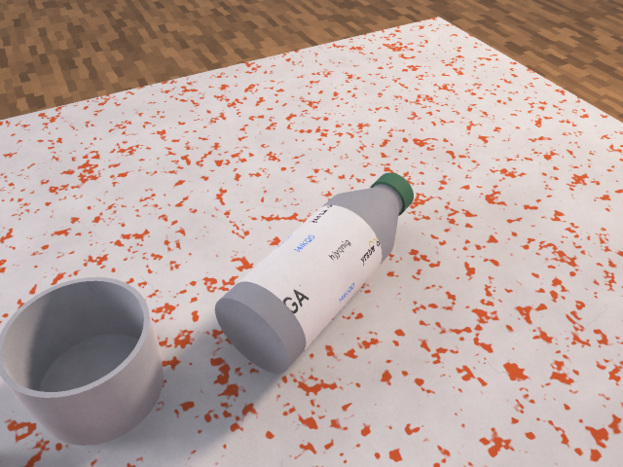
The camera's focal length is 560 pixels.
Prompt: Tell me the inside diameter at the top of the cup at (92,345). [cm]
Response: 7.0 centimetres

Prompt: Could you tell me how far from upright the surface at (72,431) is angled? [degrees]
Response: 4°

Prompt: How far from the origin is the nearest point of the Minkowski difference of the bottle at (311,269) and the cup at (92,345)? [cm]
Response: 3.5 centimetres

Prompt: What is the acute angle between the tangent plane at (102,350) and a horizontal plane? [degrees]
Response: 0°

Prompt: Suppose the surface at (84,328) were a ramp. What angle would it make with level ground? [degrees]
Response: 85°

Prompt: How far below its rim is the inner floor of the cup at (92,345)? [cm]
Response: 4.6 centimetres

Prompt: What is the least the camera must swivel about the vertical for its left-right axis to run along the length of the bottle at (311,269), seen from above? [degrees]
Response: 54°

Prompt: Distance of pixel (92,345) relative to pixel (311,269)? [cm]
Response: 14.0 centimetres

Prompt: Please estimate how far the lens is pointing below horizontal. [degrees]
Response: 43°

